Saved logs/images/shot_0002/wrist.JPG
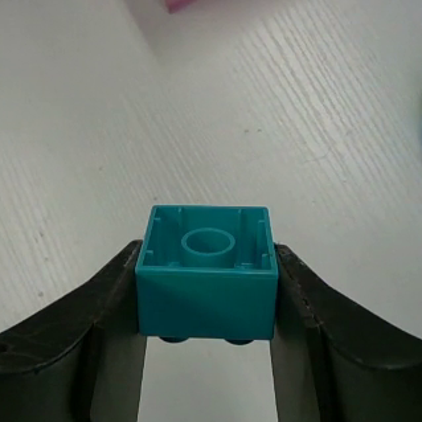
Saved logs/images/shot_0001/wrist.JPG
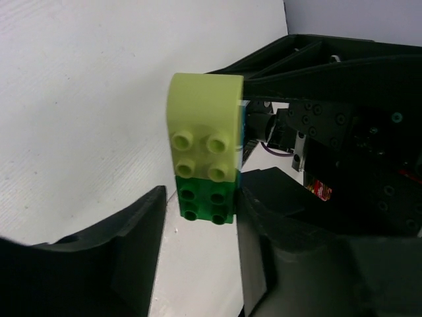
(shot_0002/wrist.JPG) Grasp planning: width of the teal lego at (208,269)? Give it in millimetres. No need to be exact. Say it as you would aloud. thirty-one millimetres
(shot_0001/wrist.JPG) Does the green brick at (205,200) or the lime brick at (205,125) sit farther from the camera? the green brick
